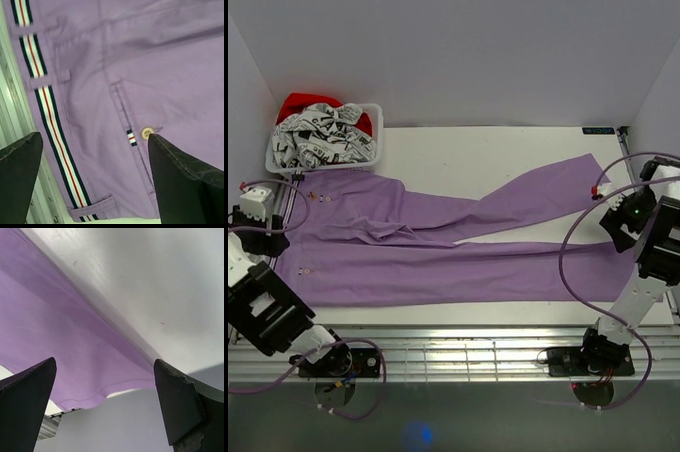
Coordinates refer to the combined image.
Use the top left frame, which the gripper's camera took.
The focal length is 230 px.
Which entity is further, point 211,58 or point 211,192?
point 211,58

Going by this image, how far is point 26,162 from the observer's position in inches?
4.67

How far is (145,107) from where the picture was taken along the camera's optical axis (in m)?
0.260

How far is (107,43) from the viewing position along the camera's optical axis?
251mm

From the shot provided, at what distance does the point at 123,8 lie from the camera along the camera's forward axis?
24.7cm

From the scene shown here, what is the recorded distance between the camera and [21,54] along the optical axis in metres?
0.249

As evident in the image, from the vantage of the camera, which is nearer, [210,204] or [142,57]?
[210,204]

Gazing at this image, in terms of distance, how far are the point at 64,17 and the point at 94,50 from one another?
0.048 m

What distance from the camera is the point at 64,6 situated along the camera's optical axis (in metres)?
0.248

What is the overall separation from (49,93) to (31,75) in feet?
0.093

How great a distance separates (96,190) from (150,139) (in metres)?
0.145

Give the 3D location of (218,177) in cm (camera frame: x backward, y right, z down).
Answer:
(-7.8, 3.6, 2.2)

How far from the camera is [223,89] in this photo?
0.262m

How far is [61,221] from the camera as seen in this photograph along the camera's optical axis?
29.0cm

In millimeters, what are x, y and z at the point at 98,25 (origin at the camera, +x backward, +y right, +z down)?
(-250, -14, -94)

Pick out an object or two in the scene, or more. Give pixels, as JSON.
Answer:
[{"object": "pocket button", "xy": [147, 132]}]

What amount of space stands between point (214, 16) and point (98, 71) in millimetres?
134

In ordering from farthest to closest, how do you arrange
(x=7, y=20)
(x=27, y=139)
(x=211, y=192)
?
(x=7, y=20) > (x=27, y=139) > (x=211, y=192)
